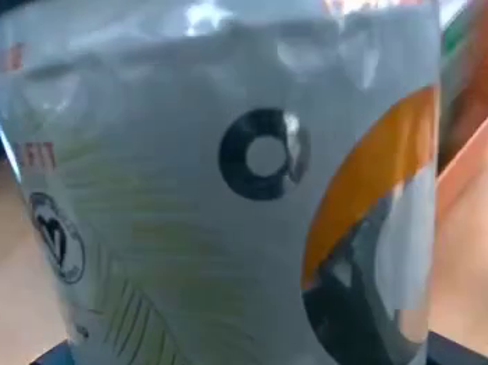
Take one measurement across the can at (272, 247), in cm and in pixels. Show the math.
Actual size ≈ 5.5 cm
Edge pixels: (46, 247), (431, 247)
Size in pixels = 431 − 46 = 385 px
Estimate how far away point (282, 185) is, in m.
0.054
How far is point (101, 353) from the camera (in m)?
0.064
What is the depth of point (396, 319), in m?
0.064
